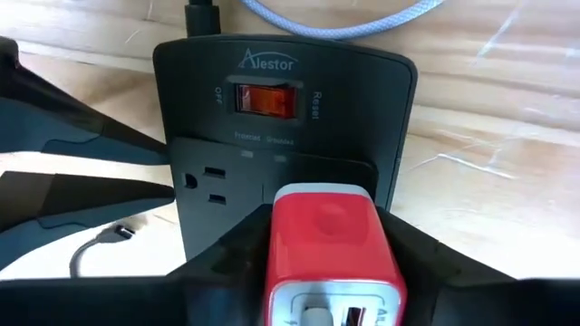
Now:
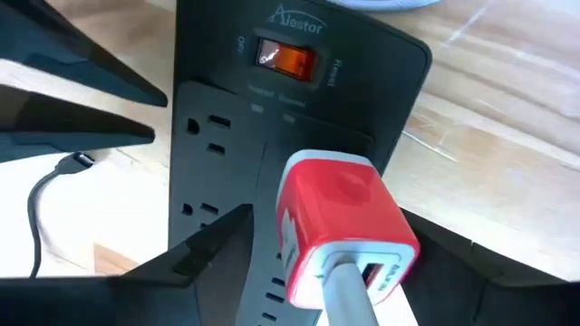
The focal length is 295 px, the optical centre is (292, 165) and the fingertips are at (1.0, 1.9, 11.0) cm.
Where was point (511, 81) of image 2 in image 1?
[564, 83]
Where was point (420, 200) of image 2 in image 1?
[478, 226]
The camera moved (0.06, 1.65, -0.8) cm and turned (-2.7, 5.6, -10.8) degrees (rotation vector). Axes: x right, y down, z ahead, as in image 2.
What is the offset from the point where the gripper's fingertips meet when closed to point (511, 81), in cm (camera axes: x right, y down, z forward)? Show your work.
Match in image 1: (564, 83)
Lens distortion: small
Corrected for the turn = (564, 83) rotated by (2.7, -5.6, 10.8) degrees = (528, 122)
Shift in y = 122 − 81 = 41 px
Pixels from centre = 122 − 165 = -43 px
Depth = (focal length × move down − pixels from centre × move ahead) / shift = (295 × 1.65 − (-43) × (-0.8)) / 41 = (486.75 − 34.4) / 41 = 452.35 / 41 = 11.0 cm
Right of the camera ≈ 8.3 cm
Down from the camera ≈ -3.2 cm
Offset = (right, down, depth) − fingertips = (8.3, -3.2, 11.0) − (1.0, 1.9, 11.0) = (7.3, -5.1, 0.0) cm
Is that point where the fingertips would close? no
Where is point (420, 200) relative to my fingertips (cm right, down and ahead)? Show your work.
Match in image 1: (478, 226)
Lens distortion: small
Corrected for the turn = (478, 226) rotated by (2.7, -5.6, 10.8) degrees = (426, 238)
Shift in y = 238 − 200 = 38 px
Pixels from centre = 238 − 165 = 73 px
Depth = (focal length × move down − pixels from centre × move ahead) / shift = (295 × 1.65 − 73 × (-0.8)) / 38 = (486.75 − (-58.4)) / 38 = 545.15 / 38 = 14.3 cm
Right of the camera = (x − centre x) × depth / focal length = (420 − 292) × 14.3 / 295 = 6.2 cm
Down from the camera = (y − centre y) × depth / focal length = (200 − 165) × 14.3 / 295 = 1.7 cm
Offset = (right, down, depth) − fingertips = (6.2, 1.7, 14.3) − (1.0, 1.9, 11.0) = (5.2, -0.2, 3.3) cm
Is that point where the fingertips would close? no
